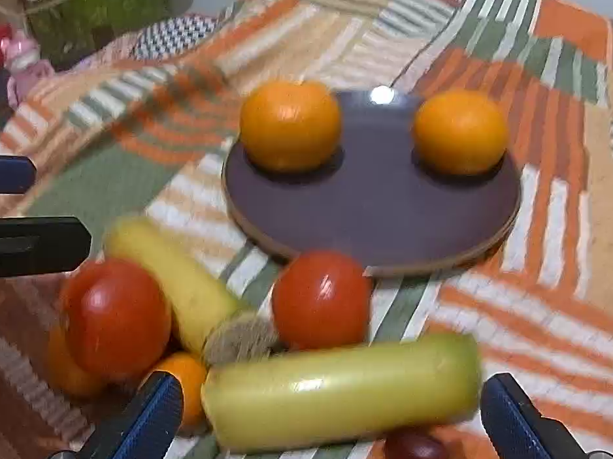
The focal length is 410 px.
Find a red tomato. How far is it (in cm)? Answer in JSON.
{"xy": [321, 295], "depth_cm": 16.3}
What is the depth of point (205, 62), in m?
0.33
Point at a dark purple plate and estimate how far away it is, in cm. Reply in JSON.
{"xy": [372, 204], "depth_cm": 24.7}
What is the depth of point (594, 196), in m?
0.25
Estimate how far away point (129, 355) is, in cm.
13.8
